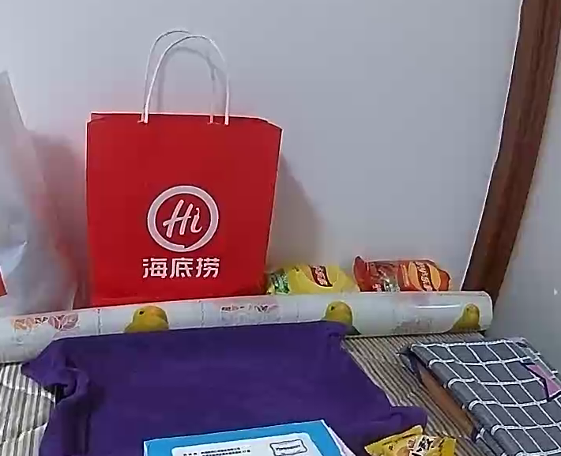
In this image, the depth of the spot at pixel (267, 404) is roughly 485 millimeters.
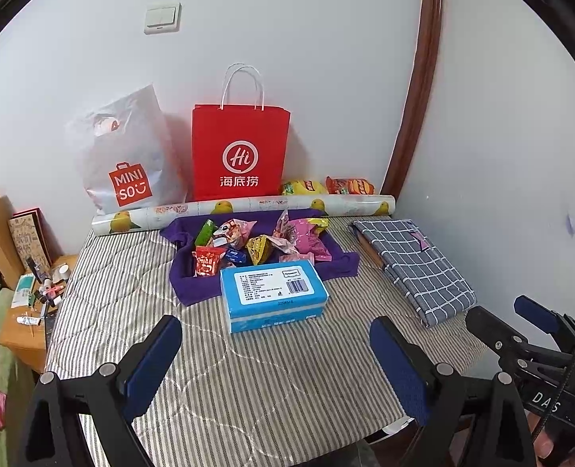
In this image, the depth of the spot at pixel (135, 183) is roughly 467 millimeters.
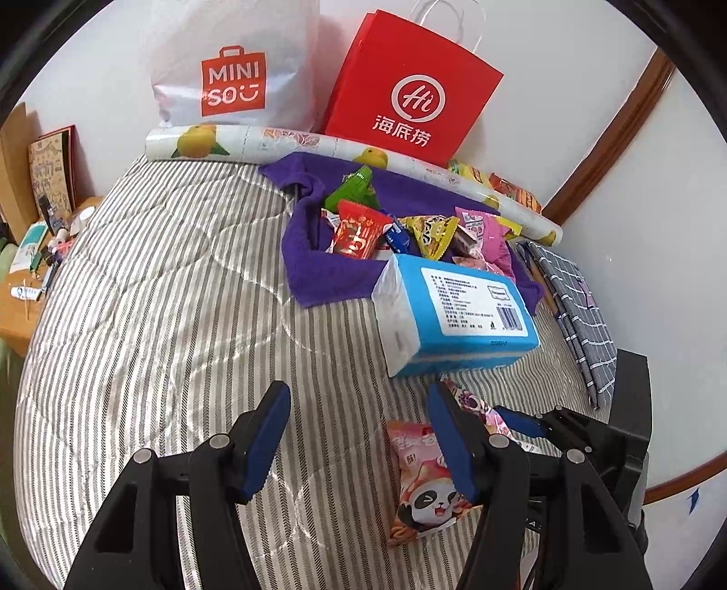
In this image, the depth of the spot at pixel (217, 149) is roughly 283 millimeters.
